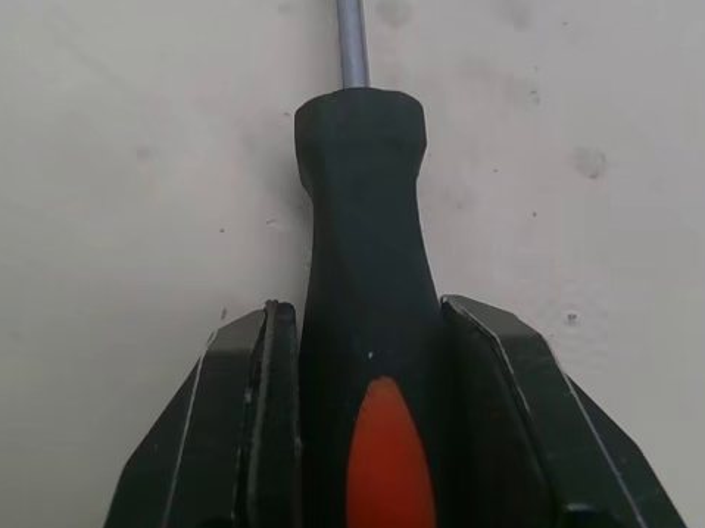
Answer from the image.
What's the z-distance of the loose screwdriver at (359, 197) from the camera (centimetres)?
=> 9.1 centimeters
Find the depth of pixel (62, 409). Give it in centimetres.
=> 9.1 centimeters
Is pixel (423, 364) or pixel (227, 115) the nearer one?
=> Pixel (423, 364)
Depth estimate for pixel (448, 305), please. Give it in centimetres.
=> 9.3 centimeters
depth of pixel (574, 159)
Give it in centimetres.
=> 11.7 centimeters
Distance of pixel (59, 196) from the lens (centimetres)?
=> 10.2 centimeters
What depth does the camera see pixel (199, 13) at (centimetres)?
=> 11.5 centimeters
